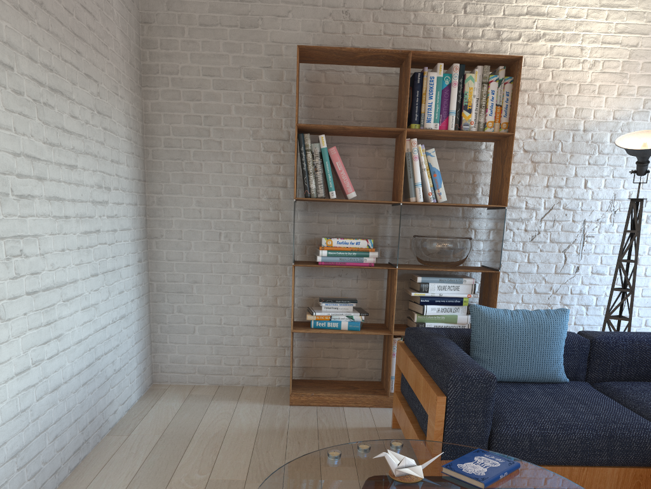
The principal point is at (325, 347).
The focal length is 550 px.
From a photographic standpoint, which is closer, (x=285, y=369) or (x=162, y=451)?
(x=162, y=451)

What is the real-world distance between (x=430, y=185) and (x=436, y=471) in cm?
217

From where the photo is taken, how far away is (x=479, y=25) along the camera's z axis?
3.57 meters

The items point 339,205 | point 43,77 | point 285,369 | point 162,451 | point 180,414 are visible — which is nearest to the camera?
point 43,77

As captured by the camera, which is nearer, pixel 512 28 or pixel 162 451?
pixel 162 451

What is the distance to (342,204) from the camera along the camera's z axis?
380cm

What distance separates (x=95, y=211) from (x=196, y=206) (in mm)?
1007

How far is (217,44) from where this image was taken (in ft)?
11.6

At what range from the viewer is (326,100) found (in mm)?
3640

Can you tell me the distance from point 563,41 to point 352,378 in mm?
2638

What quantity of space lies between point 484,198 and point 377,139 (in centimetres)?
84

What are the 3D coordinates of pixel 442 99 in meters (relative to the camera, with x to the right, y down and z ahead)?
(0.71, -1.50, 3.36)

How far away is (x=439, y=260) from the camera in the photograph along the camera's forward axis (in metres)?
3.55

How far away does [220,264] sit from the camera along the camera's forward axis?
12.7ft

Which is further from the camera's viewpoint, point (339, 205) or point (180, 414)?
point (339, 205)

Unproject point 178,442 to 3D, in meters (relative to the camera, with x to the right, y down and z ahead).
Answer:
(-0.80, 0.52, 3.02)

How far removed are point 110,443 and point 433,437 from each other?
5.76 ft

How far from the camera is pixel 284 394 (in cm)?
391

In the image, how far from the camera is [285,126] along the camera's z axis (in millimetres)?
3668

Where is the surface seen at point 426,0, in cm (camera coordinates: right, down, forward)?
(64, -221, 352)

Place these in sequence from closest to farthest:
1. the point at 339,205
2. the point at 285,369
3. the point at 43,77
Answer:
the point at 43,77
the point at 339,205
the point at 285,369

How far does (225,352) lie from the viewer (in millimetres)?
4005

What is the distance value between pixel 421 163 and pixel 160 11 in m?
1.90
